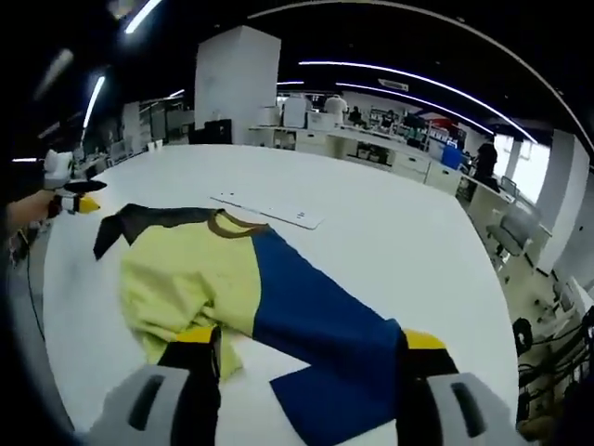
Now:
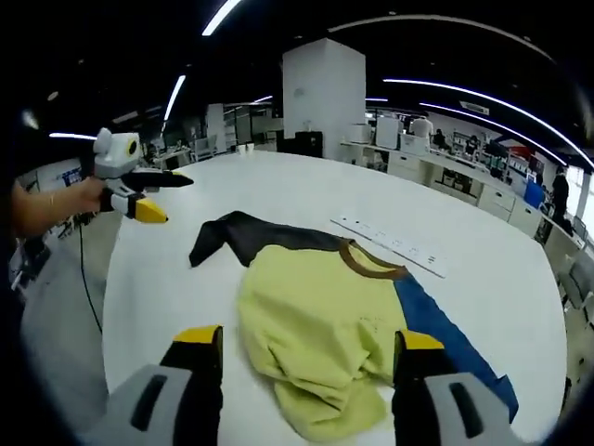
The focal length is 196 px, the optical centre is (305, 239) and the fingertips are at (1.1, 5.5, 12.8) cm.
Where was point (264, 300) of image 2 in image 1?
[135, 268]
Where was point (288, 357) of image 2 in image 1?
[142, 308]
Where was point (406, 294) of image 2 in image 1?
[263, 247]
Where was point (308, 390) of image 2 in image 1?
[157, 336]
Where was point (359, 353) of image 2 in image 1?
[197, 300]
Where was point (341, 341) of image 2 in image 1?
[178, 289]
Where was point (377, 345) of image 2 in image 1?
[215, 292]
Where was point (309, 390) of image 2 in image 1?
[158, 336]
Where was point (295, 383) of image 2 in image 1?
[147, 329]
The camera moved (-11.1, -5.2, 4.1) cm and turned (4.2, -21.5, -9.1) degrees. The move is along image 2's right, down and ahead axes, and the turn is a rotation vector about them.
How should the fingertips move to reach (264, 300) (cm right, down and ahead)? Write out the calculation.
Match in image 1: (135, 268)
Lens distortion: too large to triangulate
Depth by eye ≈ 23.0 cm
Right of the camera ≈ -5.0 cm
Down from the camera ≈ 7.5 cm
From the fingertips = (right, down, depth) - fingertips = (-5.0, 7.5, 23.0) - (1.1, 5.5, 12.8) = (-6.1, 2.0, 10.2) cm
Between the fingers? no
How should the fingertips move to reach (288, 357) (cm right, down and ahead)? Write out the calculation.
Match in image 1: (142, 308)
Lens distortion: too large to triangulate
Depth by eye ≈ 16.9 cm
Right of the camera ≈ -1.7 cm
Down from the camera ≈ 11.6 cm
From the fingertips = (right, down, depth) - fingertips = (-1.7, 11.6, 16.9) - (1.1, 5.5, 12.8) = (-2.8, 6.1, 4.1) cm
Between the fingers? no
